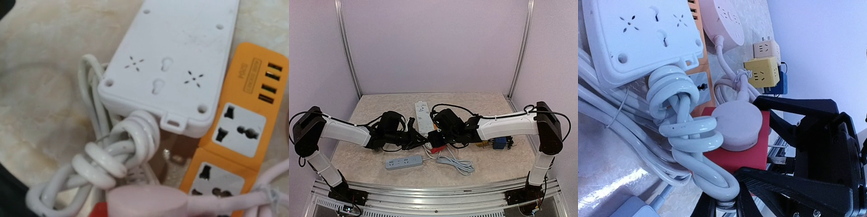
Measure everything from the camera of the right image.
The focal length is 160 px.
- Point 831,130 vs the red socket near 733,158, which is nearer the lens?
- The red socket near 733,158.
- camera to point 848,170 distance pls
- Roughly 8.4 cm.
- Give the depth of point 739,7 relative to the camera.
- Roughly 32.2 cm.
